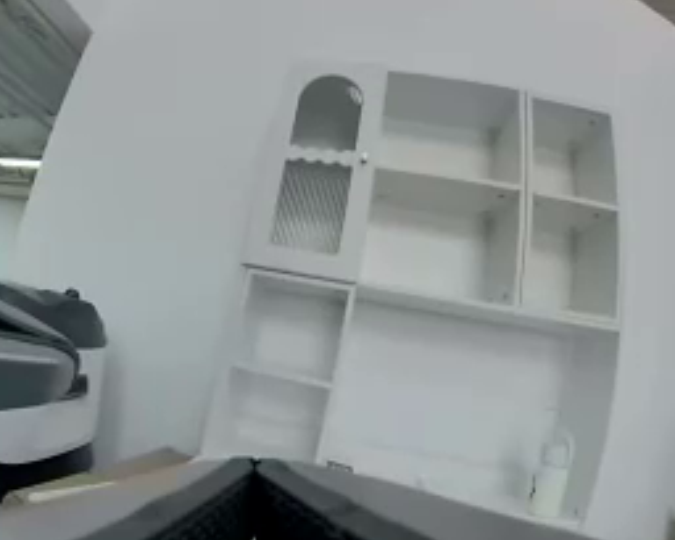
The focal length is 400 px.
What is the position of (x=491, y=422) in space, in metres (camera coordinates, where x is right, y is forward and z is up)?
(0.477, 1.157, -0.456)

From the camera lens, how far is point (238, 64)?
1.449m

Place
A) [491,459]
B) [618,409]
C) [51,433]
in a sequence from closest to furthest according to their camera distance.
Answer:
[51,433] → [618,409] → [491,459]

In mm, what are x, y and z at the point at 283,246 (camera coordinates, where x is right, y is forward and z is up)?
(-136, 999, 61)

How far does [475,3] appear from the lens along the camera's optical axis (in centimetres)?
147.5

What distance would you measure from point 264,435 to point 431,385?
1.727 ft

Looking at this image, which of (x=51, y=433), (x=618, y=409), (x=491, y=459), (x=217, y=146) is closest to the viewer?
(x=51, y=433)

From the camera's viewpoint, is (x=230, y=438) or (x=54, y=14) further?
(x=54, y=14)

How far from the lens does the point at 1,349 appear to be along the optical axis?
116mm

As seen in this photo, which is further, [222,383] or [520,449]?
[520,449]

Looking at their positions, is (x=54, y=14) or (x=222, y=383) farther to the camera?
(x=54, y=14)

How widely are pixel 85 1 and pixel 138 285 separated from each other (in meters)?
1.509

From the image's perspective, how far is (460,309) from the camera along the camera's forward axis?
3.540ft

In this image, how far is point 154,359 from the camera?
1.218 meters

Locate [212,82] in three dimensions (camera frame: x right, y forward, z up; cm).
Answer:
(-47.8, 144.0, 75.5)

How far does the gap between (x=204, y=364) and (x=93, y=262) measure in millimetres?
603

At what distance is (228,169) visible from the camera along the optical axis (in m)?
1.352

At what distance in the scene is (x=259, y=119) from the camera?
1.389 meters

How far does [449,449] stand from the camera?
1142 millimetres

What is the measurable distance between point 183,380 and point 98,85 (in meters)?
1.373

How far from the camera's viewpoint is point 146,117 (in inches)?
56.22

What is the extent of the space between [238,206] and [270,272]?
0.434m

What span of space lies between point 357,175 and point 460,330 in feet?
1.864
